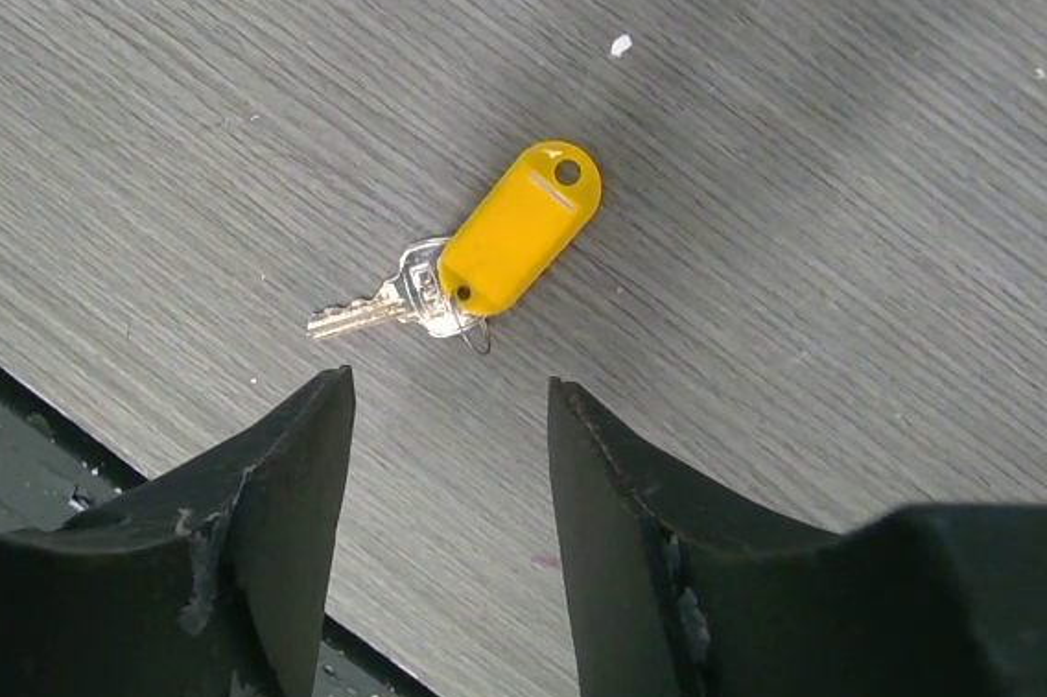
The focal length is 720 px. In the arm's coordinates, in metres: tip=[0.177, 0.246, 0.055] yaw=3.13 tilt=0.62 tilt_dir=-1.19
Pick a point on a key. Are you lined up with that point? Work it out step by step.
Key: pixel (362, 312)
Where the gripper would land if it went straight down: (490, 332)
Error right in the picture: about -0.035 m
Error up in the picture: about 0.003 m
Picture right, in the arm's axes = (cos(yaw), sin(yaw)) = (cos(3.13), sin(3.13)) = (-1.000, 0.012)
Picture up, in the arm's axes = (-sin(yaw), cos(yaw)) = (-0.012, -1.000)
Move = error right * picture right + error up * picture up = -0.035 * (-1.000, 0.012) + 0.003 * (-0.012, -1.000) = (0.035, -0.003) m
Target = tip + move = (0.177, 0.246) + (0.035, -0.003) = (0.212, 0.243) m
Distance to move = sqrt(0.035^2 + (-0.003)^2) = 0.035 m
Lined up (within 0.02 m)? 0.035 >= 0.02, so no
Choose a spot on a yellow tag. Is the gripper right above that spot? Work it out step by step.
Yellow tag: pixel (524, 229)
Where the gripper would land if it went straight down: (490, 332)
Error right in the picture: about 0.010 m
Error up in the picture: about 0.029 m
Picture right, in the arm's axes = (cos(yaw), sin(yaw)) = (cos(3.13), sin(3.13)) = (-1.000, 0.012)
Picture up, in the arm's axes = (-sin(yaw), cos(yaw)) = (-0.012, -1.000)
Move = error right * picture right + error up * picture up = 0.010 * (-1.000, 0.012) + 0.029 * (-0.012, -1.000) = (-0.010, -0.029) m
Target = tip + move = (0.177, 0.246) + (-0.010, -0.029) = (0.167, 0.217) m
Distance to move = sqrt((-0.010)^2 + (-0.029)^2) = 0.031 m
Lined up (within 0.02 m)? 0.031 >= 0.02, so no
